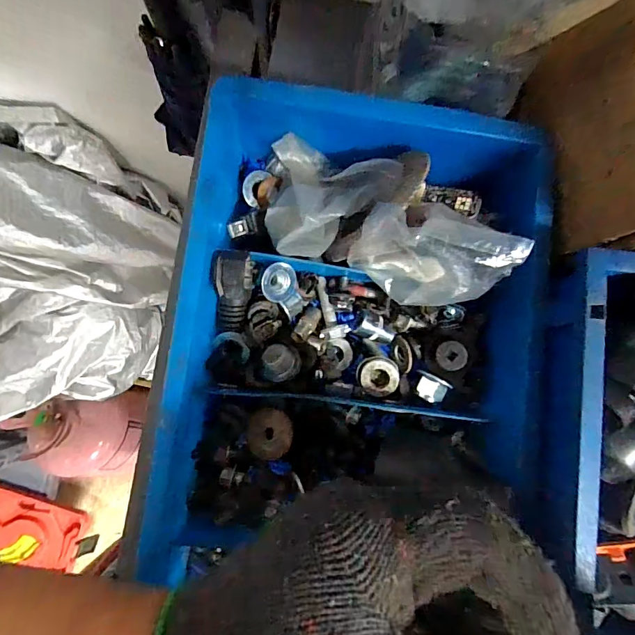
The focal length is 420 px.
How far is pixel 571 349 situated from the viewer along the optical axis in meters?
0.210

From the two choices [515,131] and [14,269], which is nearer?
[515,131]

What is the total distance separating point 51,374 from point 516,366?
0.903 meters

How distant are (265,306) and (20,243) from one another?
0.600m

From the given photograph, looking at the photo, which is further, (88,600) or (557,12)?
(557,12)

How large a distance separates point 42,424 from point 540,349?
3.352ft

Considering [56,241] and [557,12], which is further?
[56,241]

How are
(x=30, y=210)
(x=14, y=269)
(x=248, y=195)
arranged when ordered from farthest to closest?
(x=14, y=269) → (x=30, y=210) → (x=248, y=195)

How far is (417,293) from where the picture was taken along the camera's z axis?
239mm

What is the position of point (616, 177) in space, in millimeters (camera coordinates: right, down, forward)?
(148, -69, 207)

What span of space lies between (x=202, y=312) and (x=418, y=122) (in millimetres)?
180

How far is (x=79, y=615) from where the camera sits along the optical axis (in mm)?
149

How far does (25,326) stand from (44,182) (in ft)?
1.044

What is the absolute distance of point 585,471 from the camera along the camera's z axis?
0.199 m

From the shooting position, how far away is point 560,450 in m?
0.209

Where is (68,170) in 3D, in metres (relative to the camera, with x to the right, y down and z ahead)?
(-0.428, -0.253, 0.719)

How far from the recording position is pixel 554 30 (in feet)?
0.601

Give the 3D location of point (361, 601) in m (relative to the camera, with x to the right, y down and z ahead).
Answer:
(0.014, 0.089, 0.132)

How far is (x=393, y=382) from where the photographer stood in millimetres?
264

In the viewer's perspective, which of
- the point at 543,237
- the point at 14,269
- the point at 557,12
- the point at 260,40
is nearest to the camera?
the point at 557,12

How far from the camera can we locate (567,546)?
19.8 cm

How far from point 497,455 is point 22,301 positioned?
2.984 feet

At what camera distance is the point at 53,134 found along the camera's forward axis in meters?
0.663
